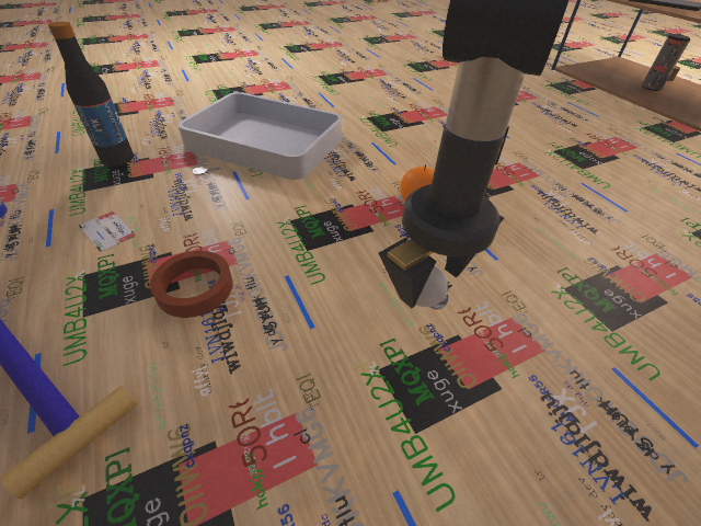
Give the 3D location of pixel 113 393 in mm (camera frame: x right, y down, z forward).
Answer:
(-240, 133, 388)

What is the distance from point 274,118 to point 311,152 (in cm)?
23.7

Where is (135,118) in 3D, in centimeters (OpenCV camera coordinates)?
(-49.7, -33.2, 88.4)

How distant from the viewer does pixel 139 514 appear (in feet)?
1.107

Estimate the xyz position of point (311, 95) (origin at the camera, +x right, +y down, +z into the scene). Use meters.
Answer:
(-0.103, -0.442, 1.014)

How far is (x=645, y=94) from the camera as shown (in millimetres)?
1080

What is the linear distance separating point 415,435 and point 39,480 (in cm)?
34.8

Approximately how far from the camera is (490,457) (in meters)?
0.381

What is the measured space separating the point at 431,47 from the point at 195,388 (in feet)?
4.514

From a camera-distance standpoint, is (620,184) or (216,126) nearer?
(620,184)

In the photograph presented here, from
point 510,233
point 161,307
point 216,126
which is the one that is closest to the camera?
point 161,307

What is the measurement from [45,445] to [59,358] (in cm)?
12.1

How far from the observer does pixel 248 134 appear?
84.2 centimetres

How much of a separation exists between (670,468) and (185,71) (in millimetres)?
1317

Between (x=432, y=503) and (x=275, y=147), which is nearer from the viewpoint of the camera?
(x=432, y=503)

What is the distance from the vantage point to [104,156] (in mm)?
724

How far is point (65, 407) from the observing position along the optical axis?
1.250 feet

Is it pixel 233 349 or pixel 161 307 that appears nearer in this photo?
pixel 233 349

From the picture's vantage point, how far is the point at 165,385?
42.4 cm

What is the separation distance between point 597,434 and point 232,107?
91.1 cm

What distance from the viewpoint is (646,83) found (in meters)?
1.104

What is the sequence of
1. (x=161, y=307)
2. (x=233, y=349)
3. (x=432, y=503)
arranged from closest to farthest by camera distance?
(x=432, y=503), (x=233, y=349), (x=161, y=307)

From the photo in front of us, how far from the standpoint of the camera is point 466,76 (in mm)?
246
